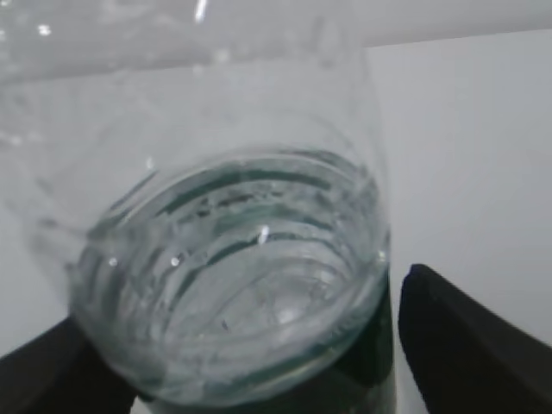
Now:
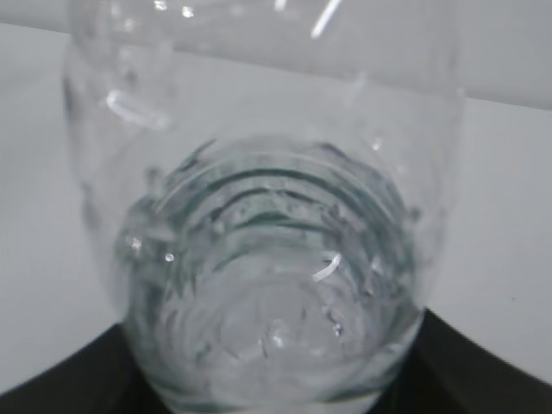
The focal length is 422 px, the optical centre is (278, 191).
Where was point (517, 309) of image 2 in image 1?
out of view
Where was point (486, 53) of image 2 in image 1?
out of view
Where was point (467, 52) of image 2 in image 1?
out of view
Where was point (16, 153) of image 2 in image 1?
out of view
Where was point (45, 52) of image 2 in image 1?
out of view
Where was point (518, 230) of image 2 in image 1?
out of view
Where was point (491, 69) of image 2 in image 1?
out of view
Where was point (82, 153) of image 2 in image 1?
out of view
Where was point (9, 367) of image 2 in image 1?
out of view
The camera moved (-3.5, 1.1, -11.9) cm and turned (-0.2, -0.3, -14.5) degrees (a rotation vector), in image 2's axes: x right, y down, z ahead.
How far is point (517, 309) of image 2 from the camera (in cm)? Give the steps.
In image 1: out of view, so can't triangulate
Depth by eye ≈ 24.8 cm
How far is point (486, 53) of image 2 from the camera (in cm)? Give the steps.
In image 1: out of view, so can't triangulate
Depth by eye ≈ 43.4 cm
